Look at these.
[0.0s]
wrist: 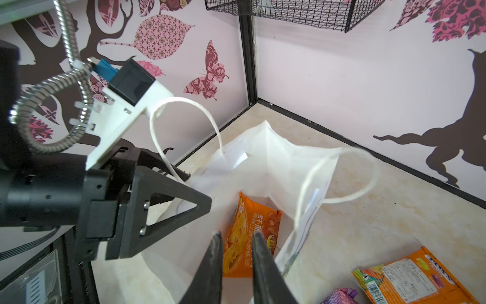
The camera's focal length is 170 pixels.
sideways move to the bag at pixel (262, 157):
4.7cm to the right
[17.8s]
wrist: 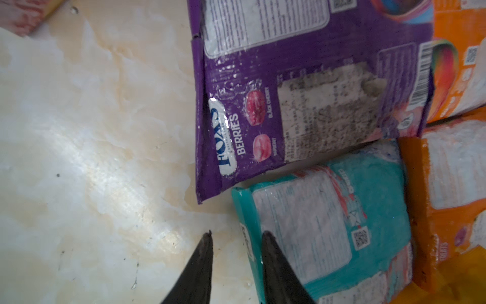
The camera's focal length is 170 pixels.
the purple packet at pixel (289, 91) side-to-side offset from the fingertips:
2.9cm to the right
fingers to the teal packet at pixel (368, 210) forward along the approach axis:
2.3cm
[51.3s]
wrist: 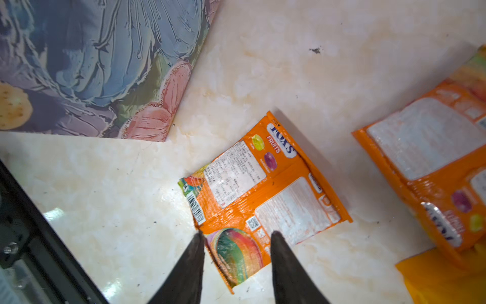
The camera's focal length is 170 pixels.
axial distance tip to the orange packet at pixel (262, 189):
7.9cm
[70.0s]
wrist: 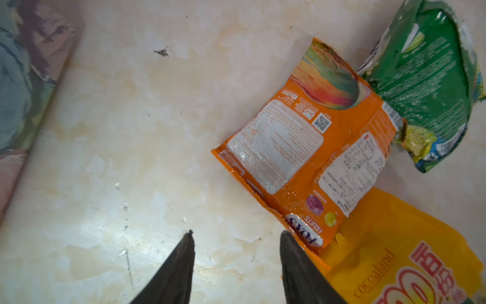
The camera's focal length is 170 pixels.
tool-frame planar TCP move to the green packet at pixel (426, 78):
17.0cm to the right; 6.8cm up
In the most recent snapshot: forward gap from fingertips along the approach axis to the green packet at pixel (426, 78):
9.4cm
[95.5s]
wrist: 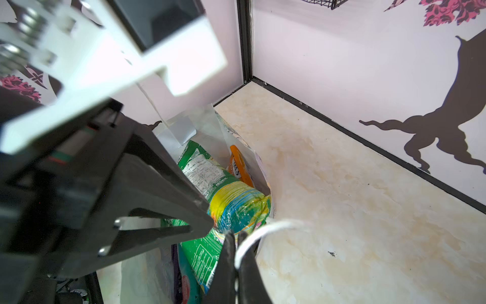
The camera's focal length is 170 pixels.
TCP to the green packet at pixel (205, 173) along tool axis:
12.1cm
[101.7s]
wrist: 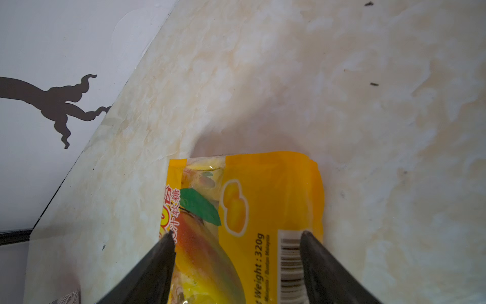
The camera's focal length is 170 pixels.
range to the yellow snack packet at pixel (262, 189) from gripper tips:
3.4cm
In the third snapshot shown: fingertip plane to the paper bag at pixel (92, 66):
7.4cm
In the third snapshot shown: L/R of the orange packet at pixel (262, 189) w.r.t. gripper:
Right
